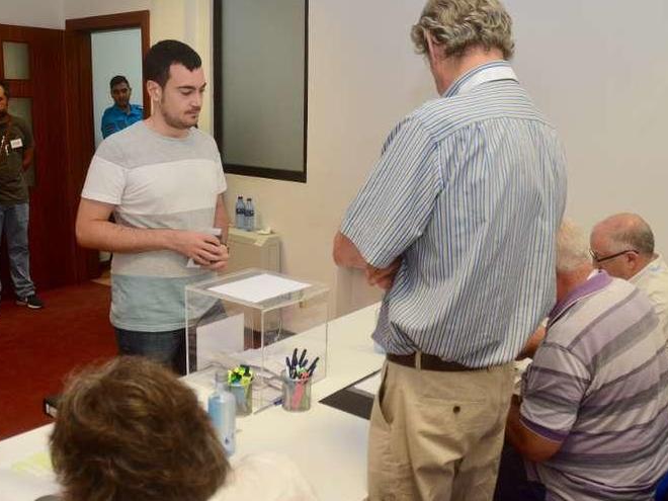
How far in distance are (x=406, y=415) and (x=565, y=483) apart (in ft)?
2.17

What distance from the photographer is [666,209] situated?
3.19 metres

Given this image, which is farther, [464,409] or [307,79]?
[307,79]

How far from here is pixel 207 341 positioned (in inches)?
88.3

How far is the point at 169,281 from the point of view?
229 cm

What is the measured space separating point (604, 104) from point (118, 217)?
7.28 ft

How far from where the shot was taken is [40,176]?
5.66 m

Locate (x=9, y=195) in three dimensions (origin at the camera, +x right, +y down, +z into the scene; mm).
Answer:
(-2351, -396, 5103)

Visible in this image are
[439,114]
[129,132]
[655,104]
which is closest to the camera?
[439,114]

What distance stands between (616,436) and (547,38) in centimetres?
218

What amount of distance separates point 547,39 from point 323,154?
1.52 meters

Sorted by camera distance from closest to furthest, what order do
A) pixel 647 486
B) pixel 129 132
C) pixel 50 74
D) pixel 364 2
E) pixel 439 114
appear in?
1. pixel 439 114
2. pixel 647 486
3. pixel 129 132
4. pixel 364 2
5. pixel 50 74

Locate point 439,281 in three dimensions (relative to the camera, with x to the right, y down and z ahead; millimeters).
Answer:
(198, 59, 1361)

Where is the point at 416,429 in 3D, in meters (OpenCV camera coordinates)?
(0.16, 0.35, 1.40)

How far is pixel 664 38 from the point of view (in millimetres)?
3096

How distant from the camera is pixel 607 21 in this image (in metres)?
3.21

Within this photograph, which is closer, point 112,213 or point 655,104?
point 112,213

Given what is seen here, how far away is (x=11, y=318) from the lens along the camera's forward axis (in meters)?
5.10

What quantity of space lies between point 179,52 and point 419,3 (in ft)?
6.34

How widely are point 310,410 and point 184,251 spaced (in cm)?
64

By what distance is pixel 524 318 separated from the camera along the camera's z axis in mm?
1428

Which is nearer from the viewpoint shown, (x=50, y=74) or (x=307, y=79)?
(x=307, y=79)

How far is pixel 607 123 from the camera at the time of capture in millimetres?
3301
